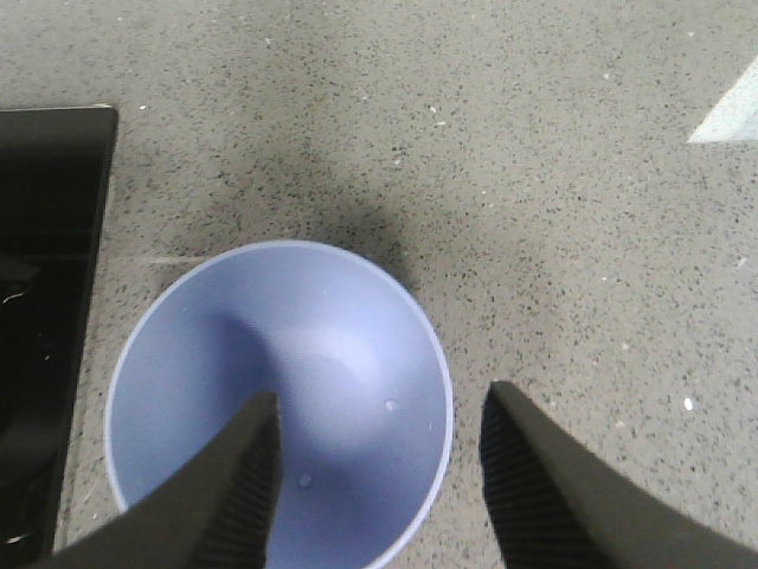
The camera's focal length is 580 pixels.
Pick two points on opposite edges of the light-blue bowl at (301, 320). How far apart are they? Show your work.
Real span ≈ 14.4 cm
Edge pixels: (129, 338), (446, 464)
Span in pixels = √((446 − 129)² + (464 − 338)²) = 341 px
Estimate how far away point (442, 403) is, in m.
0.237
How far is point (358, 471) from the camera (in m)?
0.282
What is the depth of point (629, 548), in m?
0.063
